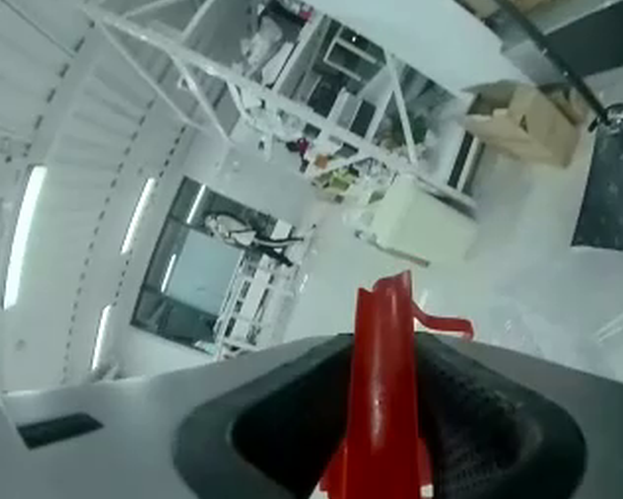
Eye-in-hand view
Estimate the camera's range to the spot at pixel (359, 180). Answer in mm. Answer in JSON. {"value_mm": 2592}
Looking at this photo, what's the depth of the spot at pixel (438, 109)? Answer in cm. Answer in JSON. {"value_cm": 146.3}
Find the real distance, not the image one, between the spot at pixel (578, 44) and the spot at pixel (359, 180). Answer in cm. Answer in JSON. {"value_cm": 225.6}
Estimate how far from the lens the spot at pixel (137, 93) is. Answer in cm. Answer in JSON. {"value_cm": 332.5}
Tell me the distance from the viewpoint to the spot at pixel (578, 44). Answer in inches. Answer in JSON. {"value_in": 13.7}
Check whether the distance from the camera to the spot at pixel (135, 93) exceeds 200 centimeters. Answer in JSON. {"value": true}
